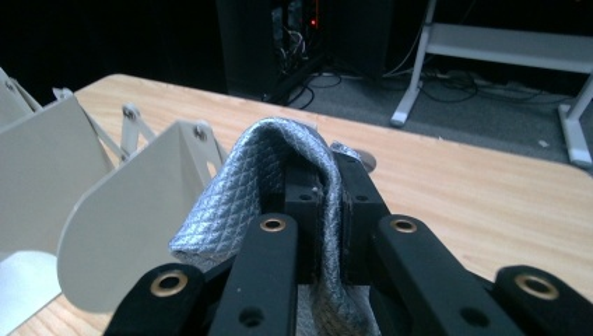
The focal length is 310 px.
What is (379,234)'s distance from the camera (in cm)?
7.1

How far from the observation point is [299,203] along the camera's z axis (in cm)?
7.8

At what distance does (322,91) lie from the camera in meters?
1.805

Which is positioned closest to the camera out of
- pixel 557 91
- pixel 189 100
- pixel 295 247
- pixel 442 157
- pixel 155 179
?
pixel 295 247

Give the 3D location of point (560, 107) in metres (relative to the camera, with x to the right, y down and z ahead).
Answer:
(1.308, -0.300, 1.493)

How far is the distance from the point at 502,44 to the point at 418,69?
0.373 m

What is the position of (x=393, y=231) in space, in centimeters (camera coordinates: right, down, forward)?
(2.2, 1.4, 6.9)

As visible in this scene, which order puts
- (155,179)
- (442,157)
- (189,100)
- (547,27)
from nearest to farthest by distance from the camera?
(155,179), (442,157), (189,100), (547,27)

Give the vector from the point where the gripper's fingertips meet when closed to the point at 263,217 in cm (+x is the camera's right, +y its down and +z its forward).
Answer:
(-1.7, 0.6, -3.7)

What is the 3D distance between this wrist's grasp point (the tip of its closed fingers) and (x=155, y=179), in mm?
115

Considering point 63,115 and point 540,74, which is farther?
point 540,74

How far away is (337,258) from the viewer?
3.21 inches

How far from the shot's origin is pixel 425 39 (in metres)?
1.495

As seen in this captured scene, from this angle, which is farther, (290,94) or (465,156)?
(290,94)

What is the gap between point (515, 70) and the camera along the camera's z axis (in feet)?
5.496

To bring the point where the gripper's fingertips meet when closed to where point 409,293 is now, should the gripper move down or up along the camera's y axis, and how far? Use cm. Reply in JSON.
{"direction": "down", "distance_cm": 1.7}

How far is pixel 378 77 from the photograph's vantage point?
5.281 ft

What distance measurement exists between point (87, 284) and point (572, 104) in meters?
1.909

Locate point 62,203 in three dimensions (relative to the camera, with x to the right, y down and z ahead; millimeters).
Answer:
(-187, 29, 241)

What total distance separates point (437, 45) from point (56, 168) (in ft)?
5.485

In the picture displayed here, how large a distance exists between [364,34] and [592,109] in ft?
3.888

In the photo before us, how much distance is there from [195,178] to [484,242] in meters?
0.262

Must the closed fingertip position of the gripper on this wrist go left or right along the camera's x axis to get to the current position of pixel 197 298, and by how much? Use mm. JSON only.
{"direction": "left", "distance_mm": 27}

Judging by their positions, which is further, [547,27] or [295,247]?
[547,27]

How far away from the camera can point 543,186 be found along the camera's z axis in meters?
0.327

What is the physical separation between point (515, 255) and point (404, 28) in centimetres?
165.5

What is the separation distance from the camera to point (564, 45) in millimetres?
1314
